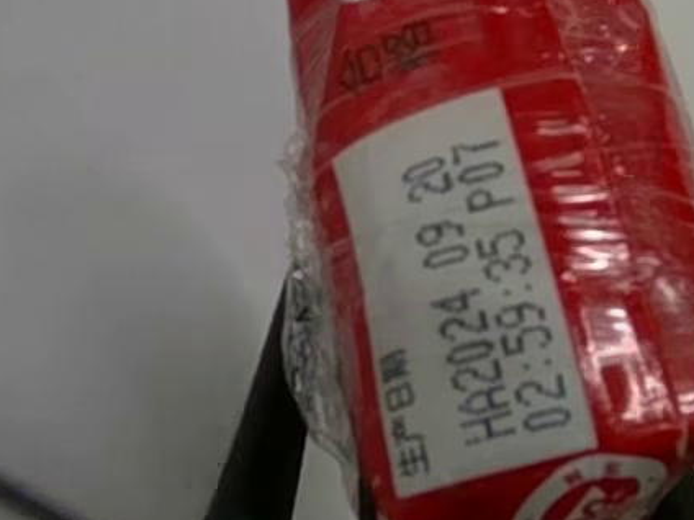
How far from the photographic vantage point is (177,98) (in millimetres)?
220

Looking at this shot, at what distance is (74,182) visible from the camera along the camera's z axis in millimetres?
207

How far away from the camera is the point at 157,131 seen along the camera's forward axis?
219mm

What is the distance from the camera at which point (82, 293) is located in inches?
8.50

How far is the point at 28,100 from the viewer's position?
0.195 meters

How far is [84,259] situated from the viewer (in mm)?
214
